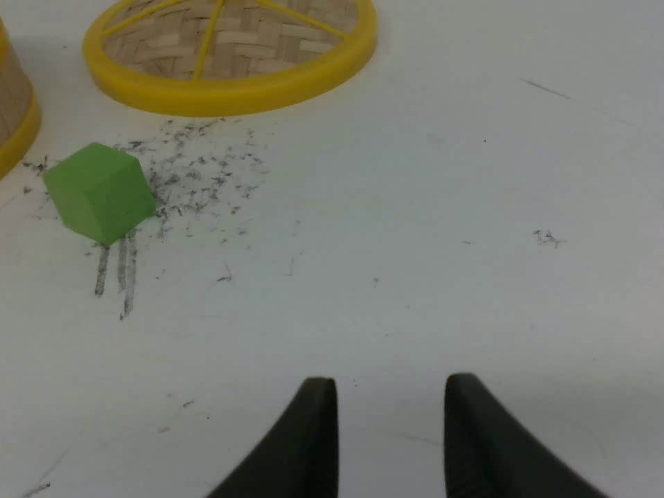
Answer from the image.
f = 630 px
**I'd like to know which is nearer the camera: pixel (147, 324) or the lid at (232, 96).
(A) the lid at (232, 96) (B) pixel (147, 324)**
(B)

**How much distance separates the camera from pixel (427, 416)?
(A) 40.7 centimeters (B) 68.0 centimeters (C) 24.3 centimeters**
(C)

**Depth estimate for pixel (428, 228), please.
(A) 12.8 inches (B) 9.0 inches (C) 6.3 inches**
(A)

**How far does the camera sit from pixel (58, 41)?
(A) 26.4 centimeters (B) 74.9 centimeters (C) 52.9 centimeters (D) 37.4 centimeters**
(C)

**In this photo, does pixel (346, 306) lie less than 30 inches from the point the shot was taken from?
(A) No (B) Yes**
(B)

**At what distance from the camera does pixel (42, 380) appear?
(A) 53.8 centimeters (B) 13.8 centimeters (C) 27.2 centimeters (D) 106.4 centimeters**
(C)

